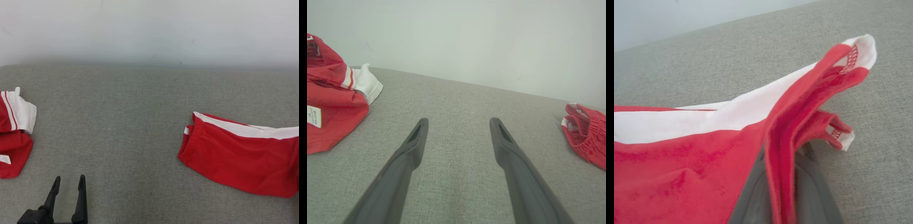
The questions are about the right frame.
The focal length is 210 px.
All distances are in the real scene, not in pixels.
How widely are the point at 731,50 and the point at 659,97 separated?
4.00 inches

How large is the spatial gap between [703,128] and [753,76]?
0.077m

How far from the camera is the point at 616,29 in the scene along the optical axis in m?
0.505

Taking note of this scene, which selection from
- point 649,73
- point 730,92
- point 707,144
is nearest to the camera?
point 707,144

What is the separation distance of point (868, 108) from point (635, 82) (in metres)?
0.280

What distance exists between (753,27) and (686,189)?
0.757 feet

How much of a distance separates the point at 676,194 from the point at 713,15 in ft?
1.363

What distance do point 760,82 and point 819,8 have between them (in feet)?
0.519

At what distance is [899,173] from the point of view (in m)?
0.129

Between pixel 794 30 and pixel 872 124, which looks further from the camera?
pixel 794 30

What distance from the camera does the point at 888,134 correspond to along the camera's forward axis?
5.76 inches

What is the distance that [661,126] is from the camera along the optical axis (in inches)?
7.99

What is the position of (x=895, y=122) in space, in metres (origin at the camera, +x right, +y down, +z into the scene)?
(0.104, 0.008, 0.150)

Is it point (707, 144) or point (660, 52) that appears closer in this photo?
point (707, 144)

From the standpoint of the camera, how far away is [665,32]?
1.661ft

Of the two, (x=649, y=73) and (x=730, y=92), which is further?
(x=649, y=73)

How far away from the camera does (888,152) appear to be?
0.139 meters

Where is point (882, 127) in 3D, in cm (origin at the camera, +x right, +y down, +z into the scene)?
(9.4, 1.2, 15.1)

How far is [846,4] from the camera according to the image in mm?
276

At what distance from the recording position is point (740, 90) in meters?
0.219

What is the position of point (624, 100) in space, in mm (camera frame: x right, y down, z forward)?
(-164, -13, 269)

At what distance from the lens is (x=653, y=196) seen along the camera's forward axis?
161 mm

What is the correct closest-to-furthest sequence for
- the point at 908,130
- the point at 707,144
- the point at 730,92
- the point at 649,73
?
1. the point at 908,130
2. the point at 707,144
3. the point at 730,92
4. the point at 649,73
